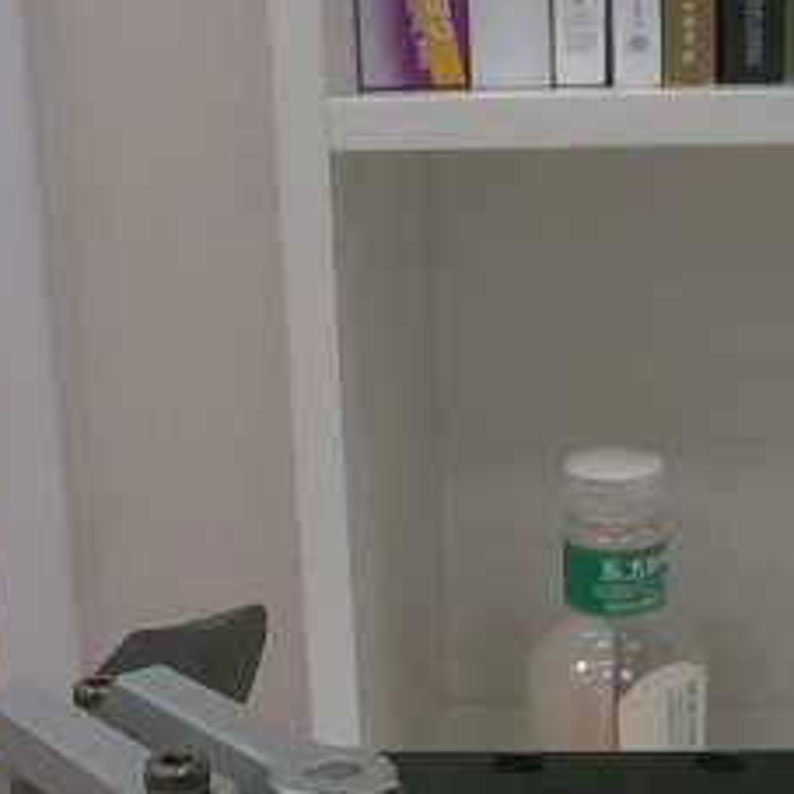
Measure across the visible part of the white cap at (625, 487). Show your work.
Real size ≈ 3.7 cm
Endpoints: (564, 487), (662, 487)
Apparent size = 662 - 564 = 98 px
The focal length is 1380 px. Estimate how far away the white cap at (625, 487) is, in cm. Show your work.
Distance from the camera = focal length · real size / apparent size = 1380 · 3.7 / 98 = 52.1 cm
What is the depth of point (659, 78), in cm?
51.0
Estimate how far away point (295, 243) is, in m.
0.479
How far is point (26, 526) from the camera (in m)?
0.769
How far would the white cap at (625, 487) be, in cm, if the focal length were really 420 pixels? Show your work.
Distance from the camera = focal length · real size / apparent size = 420 · 3.7 / 98 = 15.9 cm
